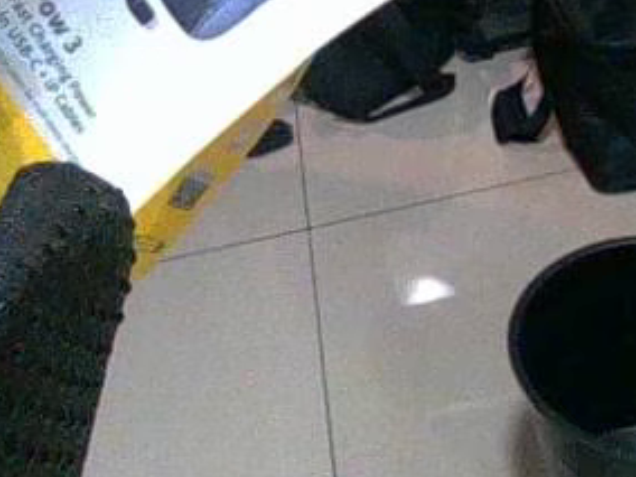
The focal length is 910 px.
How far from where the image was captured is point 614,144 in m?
1.143

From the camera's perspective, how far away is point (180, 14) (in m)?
0.239

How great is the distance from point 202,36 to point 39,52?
43mm

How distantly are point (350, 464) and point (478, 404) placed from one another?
15.0 centimetres

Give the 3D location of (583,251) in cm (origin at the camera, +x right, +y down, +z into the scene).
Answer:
(24.0, 1.2, 80.9)

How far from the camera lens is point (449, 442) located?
0.974m

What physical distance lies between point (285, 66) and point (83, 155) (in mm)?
56

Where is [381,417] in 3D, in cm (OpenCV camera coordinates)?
(7.1, 19.3, 101.5)

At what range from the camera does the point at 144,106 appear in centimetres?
23.9

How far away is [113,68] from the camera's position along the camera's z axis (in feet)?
0.770

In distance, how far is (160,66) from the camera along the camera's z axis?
0.240 meters

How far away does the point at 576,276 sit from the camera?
816 millimetres

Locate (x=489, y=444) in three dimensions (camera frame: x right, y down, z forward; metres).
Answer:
(0.179, 0.211, 0.959)

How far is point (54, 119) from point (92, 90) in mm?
12

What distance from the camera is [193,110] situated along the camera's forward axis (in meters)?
0.239

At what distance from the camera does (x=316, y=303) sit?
3.810ft
